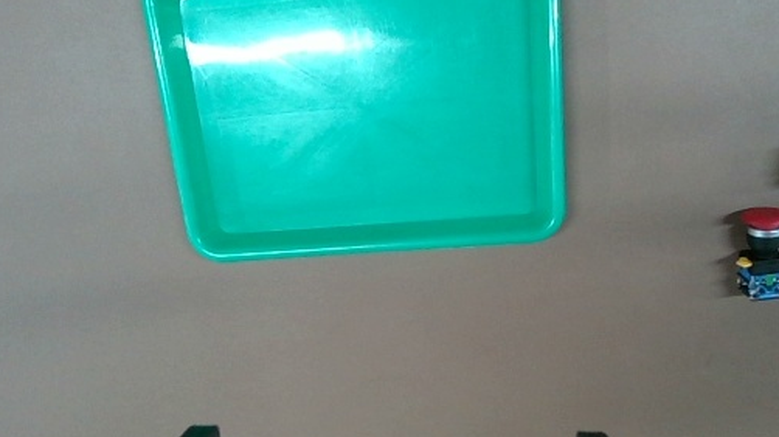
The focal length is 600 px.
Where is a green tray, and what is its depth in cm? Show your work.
Pixel: (363, 93)
Edges: (166, 117), (560, 81)
Size in pixels = sqrt((560 - 166)**2 + (117 - 81)**2) = 396 px
Physical size ~ 33.6 cm
Distance from the camera = focal length * physical size / size in pixels = 600 * 33.6 / 396 = 50.9 cm
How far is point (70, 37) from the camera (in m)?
0.52
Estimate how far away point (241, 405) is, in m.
0.61
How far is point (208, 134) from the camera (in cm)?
53.8
